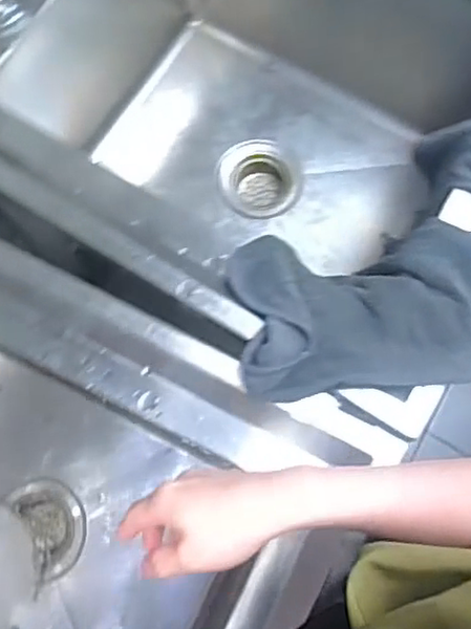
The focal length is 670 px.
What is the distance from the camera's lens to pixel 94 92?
0.823 m

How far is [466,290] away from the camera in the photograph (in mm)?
556

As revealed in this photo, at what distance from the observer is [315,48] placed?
94.5cm

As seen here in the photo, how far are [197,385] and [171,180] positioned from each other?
1.469 ft

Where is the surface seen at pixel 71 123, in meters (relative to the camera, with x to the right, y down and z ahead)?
(-0.201, -0.236, 0.804)

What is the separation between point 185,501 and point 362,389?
0.712ft

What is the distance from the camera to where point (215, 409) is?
1.844 feet

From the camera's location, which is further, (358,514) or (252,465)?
(252,465)

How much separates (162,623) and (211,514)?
436 mm

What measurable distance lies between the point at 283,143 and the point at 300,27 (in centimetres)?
18.3

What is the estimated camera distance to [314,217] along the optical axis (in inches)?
35.19

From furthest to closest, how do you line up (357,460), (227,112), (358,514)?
(227,112) → (357,460) → (358,514)

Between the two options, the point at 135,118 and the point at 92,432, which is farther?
the point at 135,118

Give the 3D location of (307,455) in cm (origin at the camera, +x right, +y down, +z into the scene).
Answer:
(5.9, 11.3, 55.0)

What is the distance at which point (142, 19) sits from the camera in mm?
827

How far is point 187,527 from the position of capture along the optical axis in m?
0.402

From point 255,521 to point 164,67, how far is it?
747mm

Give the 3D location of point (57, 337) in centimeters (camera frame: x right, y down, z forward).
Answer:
(-15.3, 1.8, 57.6)

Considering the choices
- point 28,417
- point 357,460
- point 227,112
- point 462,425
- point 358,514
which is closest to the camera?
point 358,514

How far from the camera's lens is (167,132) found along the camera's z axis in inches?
37.62

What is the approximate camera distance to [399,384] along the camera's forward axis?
55.5cm

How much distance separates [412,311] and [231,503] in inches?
9.81

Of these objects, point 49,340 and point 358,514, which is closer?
point 358,514
